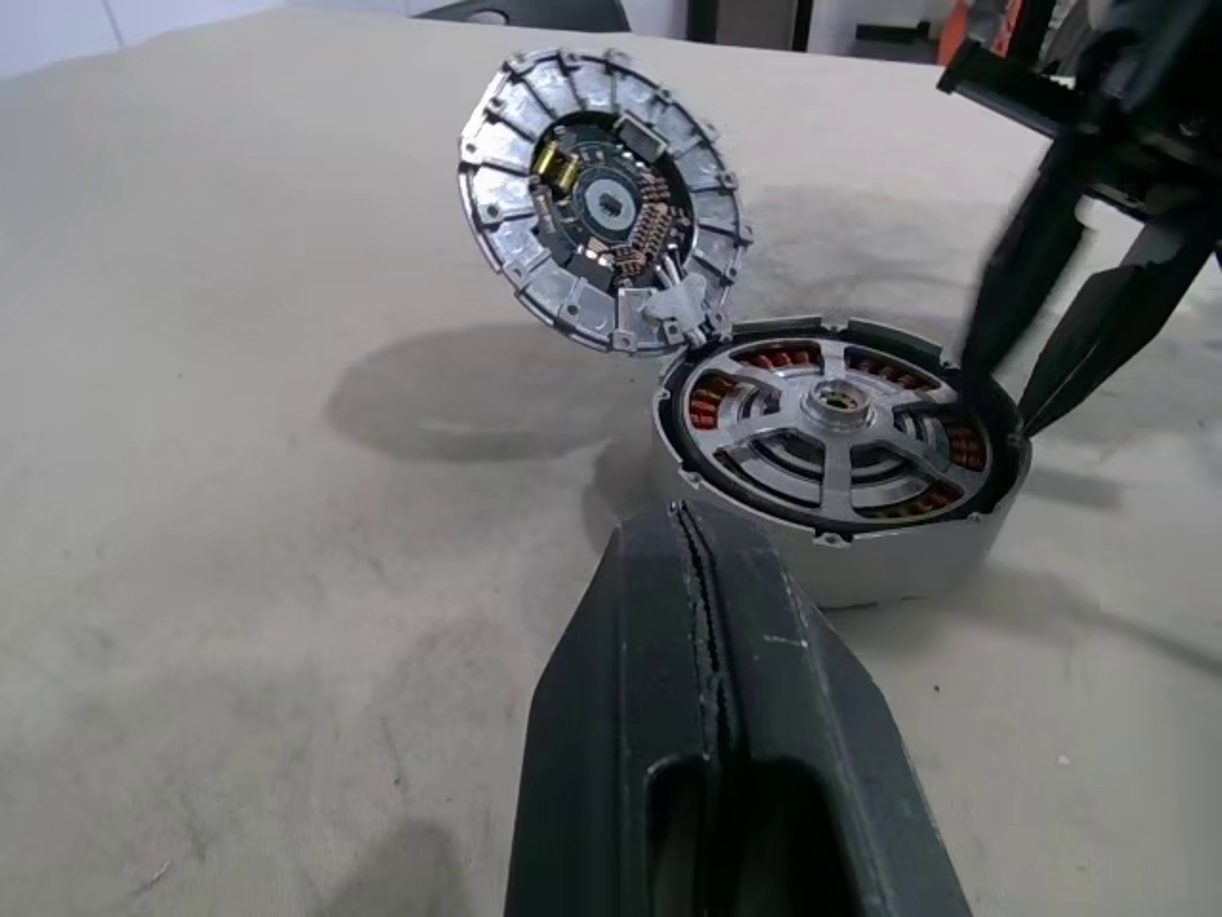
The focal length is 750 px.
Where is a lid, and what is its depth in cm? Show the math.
Location: (600, 195)
Endpoints: (562, 51), (642, 353)
Span in the image = √((642 - 562)² + (353 - 51)²) = 312 px
Physical span ≈ 8.1 cm
Distance = focal length · physical span / span in the image = 750 · 8.1 / 312 = 19.5 cm
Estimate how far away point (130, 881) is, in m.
0.13
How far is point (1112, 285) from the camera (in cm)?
18.4
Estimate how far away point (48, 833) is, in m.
0.14
